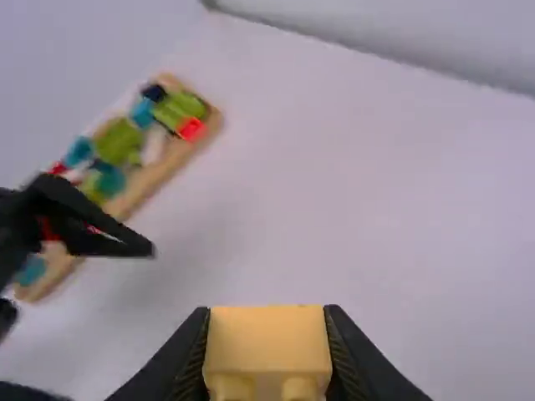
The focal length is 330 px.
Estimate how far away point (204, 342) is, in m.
0.079
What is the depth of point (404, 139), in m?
0.331
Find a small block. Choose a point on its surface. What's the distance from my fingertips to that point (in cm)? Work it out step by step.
Where the fingertips would meet: pixel (270, 324), depth ≈ 9.5 cm
Small block: pixel (190, 131), depth ≈ 47.9 cm
Ahead = object depth − fingertip depth = 47.9 − 9.5 = 38.4 cm
Right of the fingertips ≈ -11.5 cm
Down from the fingertips ≈ -14.1 cm
Total distance = √(ahead² + right² + down²) = √(38.4² + (-11.5)² + (-14.1)²) = 42.5 cm
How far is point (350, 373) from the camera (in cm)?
6.6
